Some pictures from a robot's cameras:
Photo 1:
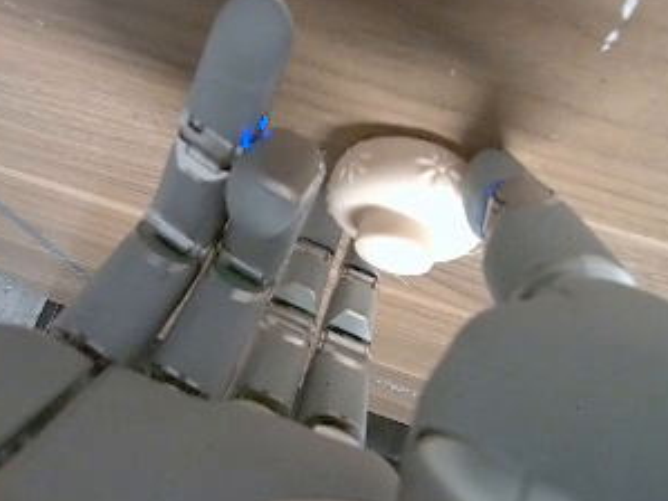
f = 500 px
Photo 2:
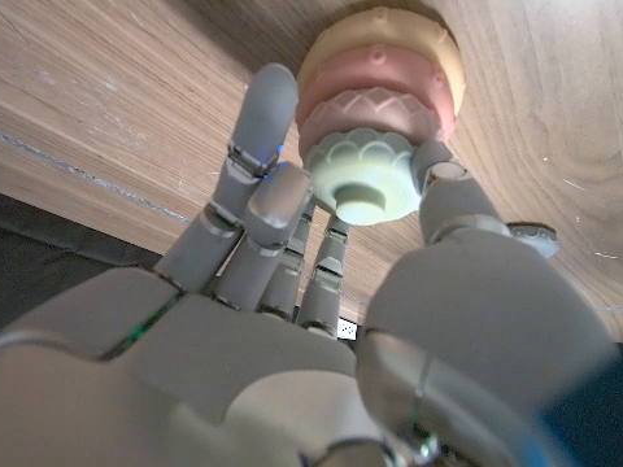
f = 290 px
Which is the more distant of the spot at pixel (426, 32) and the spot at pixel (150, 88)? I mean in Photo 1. the spot at pixel (150, 88)
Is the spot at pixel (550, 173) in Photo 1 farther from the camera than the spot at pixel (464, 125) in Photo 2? no
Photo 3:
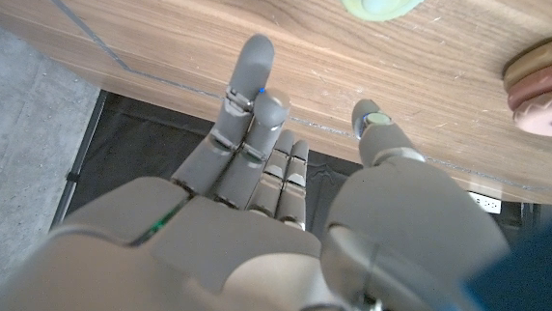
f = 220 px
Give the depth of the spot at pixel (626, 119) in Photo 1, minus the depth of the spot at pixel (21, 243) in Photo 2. -36.9 cm
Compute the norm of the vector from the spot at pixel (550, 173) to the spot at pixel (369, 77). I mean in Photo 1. 4.8 cm
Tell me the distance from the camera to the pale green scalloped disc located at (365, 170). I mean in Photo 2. 12.3 cm
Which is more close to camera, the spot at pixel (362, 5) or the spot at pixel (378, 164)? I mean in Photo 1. the spot at pixel (362, 5)
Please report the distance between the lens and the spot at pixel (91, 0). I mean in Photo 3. 27.5 cm
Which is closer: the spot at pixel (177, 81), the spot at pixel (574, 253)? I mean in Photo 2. the spot at pixel (177, 81)
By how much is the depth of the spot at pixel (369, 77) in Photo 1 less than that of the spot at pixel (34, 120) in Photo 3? 42.5 cm
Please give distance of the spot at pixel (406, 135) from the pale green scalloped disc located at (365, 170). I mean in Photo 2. 2.1 cm
